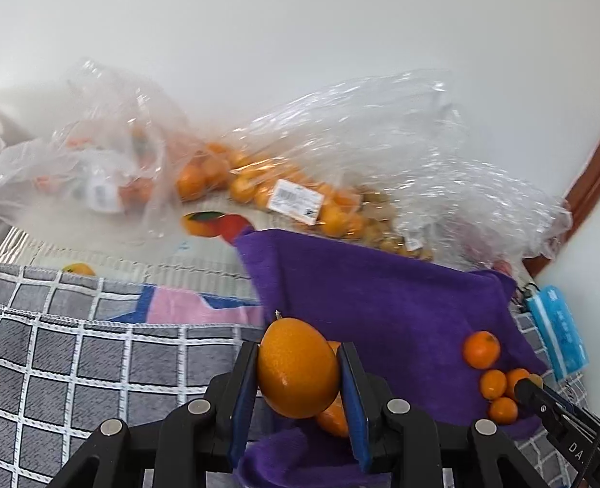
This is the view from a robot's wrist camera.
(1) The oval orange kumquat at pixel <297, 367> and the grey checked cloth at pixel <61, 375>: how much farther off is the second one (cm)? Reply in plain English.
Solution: That's about 4.6 centimeters.
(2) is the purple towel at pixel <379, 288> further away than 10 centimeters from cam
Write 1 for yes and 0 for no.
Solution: 1
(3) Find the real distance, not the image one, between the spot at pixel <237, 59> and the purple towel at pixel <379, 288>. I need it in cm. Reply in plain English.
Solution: I get 31.3 centimeters.
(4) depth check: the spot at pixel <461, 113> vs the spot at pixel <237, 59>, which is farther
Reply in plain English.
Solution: That would be the spot at pixel <461, 113>.
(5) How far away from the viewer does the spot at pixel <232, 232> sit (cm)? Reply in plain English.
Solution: The spot at pixel <232, 232> sits about 30.1 centimeters away.
